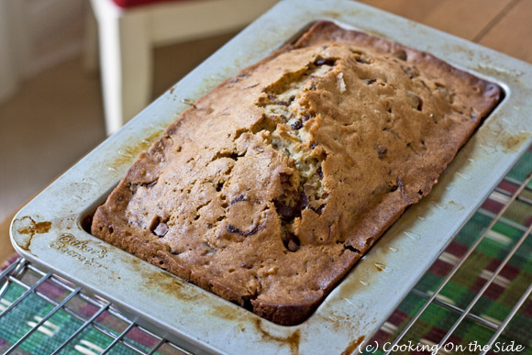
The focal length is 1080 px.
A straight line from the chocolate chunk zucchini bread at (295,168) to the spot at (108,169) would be 94 millimetres long.
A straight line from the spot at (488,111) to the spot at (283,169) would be 139 millimetres long.
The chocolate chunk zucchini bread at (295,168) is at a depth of 517 millimetres.
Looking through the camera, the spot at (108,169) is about 535 millimetres away.
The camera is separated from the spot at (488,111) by 585 millimetres.
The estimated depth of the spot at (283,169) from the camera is 510 millimetres.
